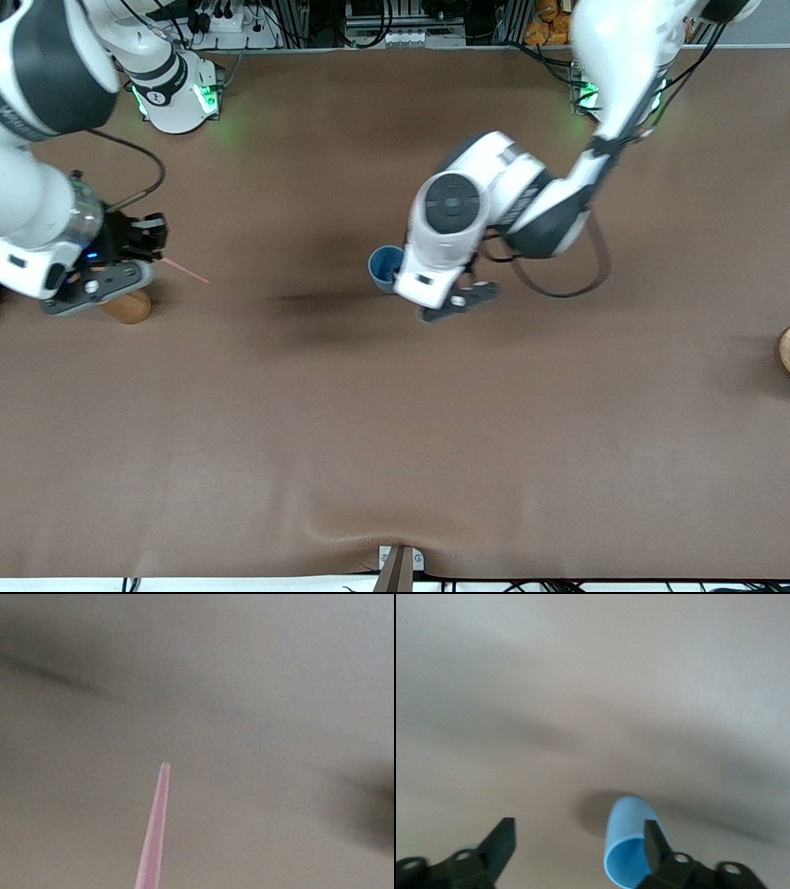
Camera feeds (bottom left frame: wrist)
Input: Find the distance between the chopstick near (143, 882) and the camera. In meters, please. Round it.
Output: Depth: 0.18 meters.
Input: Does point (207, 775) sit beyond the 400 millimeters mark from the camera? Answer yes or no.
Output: yes
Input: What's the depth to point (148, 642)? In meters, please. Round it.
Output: Around 0.49 meters.
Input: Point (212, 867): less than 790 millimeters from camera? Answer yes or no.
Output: yes
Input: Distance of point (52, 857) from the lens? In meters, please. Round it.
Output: The depth is 0.57 meters.
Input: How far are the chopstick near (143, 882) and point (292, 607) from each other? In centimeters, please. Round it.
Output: It comes to 34 centimeters.
